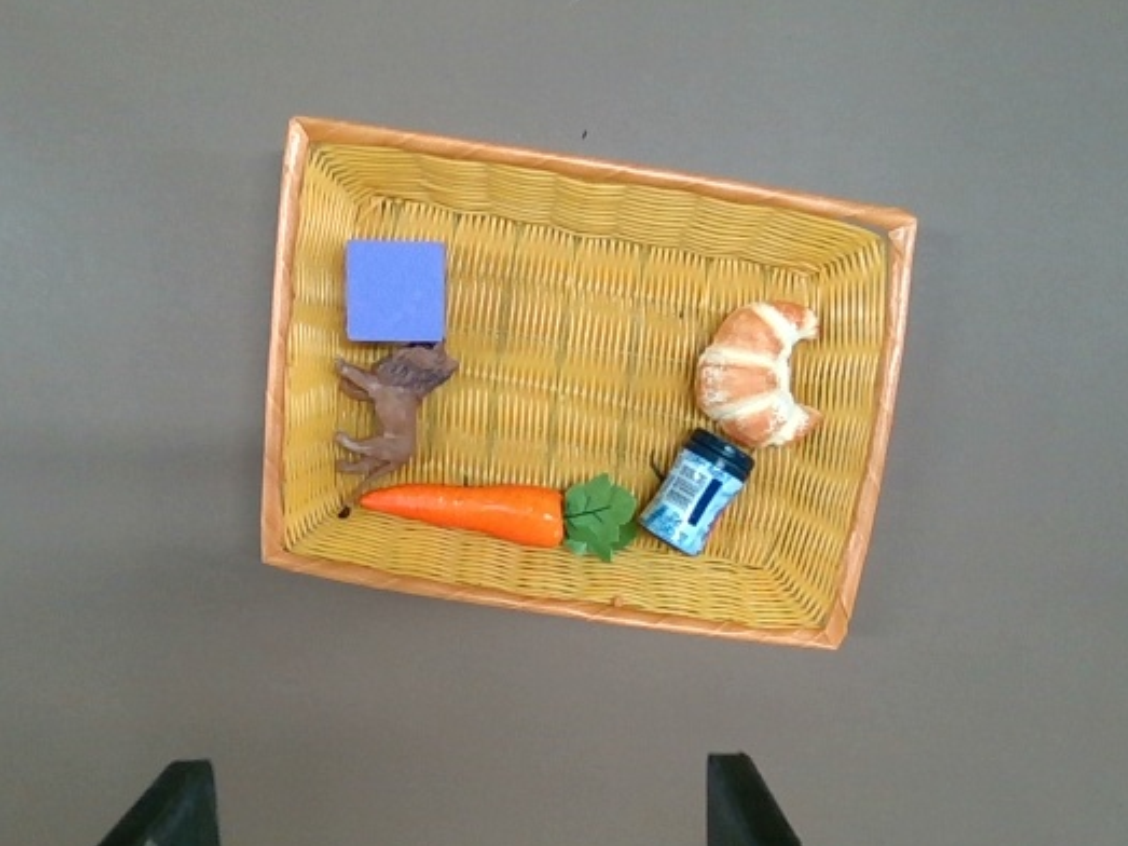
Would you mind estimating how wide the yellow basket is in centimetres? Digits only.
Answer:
39.7
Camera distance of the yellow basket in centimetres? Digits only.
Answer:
54.5
